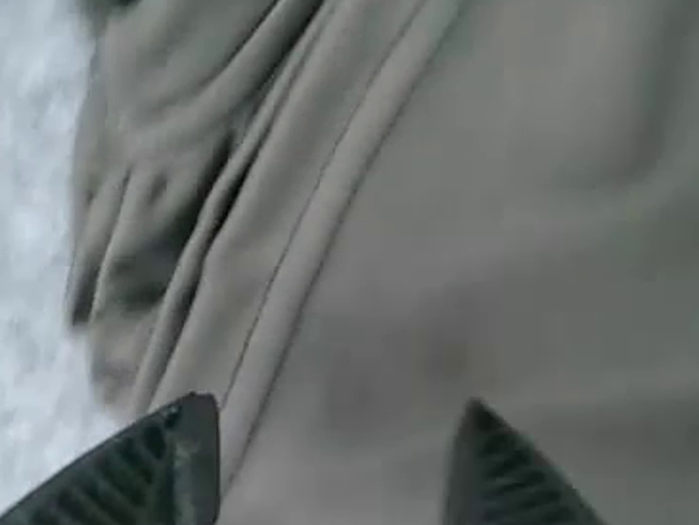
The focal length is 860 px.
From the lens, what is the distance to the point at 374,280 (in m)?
0.17

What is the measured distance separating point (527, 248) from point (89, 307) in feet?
0.28

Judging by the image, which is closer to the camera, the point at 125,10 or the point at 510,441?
the point at 510,441

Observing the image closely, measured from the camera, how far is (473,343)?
0.17m

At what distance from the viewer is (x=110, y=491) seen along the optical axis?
0.10 metres

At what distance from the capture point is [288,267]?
0.529 feet

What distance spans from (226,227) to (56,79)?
0.04 meters

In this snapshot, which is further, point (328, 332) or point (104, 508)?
point (328, 332)

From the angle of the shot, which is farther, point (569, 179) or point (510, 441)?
point (569, 179)

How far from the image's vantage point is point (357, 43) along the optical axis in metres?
0.15

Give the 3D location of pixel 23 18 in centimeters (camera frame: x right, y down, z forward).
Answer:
(-5.8, -4.4, 15.2)

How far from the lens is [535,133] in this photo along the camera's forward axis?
158 millimetres

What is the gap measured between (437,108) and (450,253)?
2.7 cm

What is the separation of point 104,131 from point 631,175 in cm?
9.6

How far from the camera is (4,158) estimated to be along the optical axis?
159mm

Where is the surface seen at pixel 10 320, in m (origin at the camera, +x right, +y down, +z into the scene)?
(-0.069, 0.012, 0.170)

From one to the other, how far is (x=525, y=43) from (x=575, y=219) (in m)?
0.03

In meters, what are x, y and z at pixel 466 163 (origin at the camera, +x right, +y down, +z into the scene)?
(0.021, -0.018, 0.159)

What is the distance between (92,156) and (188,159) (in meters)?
0.02

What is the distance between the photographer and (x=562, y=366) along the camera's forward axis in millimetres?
172

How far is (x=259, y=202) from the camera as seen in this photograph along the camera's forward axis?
156 mm
